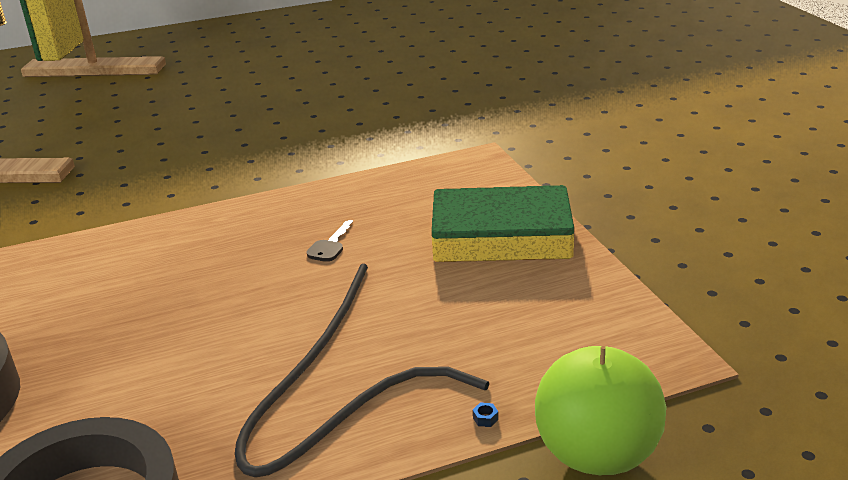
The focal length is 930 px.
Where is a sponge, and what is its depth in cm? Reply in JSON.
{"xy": [502, 224], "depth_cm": 66.9}
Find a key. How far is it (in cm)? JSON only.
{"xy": [329, 246], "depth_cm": 70.2}
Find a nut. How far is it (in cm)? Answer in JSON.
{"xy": [485, 410], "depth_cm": 53.8}
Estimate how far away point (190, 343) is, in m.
0.613
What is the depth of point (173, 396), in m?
0.568
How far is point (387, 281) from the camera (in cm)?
66.3
